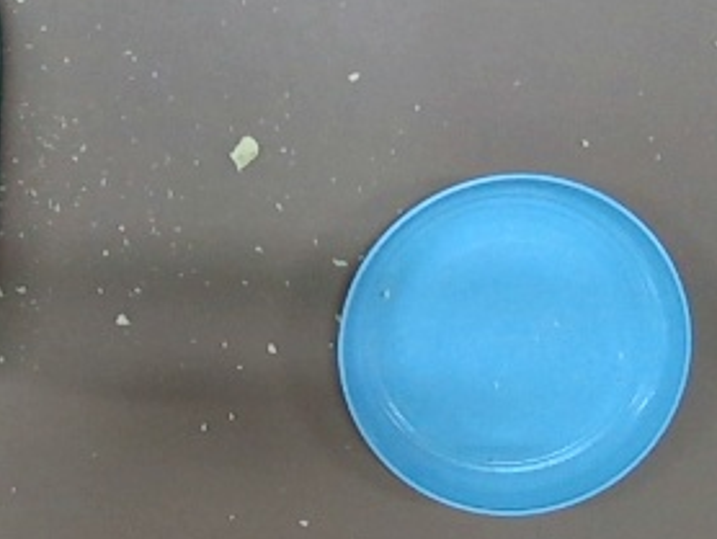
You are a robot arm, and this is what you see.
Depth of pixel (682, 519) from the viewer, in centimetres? ~62.7 cm
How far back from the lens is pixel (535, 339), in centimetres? ~59.2 cm
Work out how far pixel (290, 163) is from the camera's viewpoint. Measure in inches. ~22.4 in
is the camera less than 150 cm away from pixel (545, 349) Yep
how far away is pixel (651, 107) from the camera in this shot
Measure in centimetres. ~57.4 cm
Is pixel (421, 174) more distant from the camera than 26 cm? Yep
